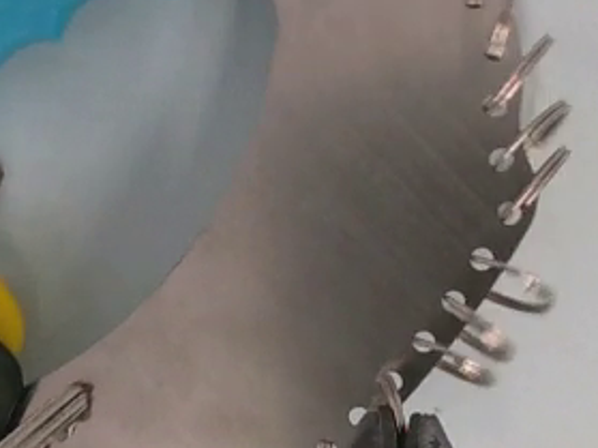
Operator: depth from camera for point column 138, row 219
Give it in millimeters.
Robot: 183 millimeters or so.
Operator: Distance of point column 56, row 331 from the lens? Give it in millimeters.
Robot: Roughly 189 millimeters.
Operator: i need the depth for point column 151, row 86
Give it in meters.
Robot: Around 0.18 meters.
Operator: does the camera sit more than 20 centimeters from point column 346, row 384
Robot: Nope.
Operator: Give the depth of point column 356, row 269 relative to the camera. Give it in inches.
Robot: It's 7 inches away.
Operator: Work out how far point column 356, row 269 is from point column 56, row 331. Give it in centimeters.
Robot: approx 7 centimeters
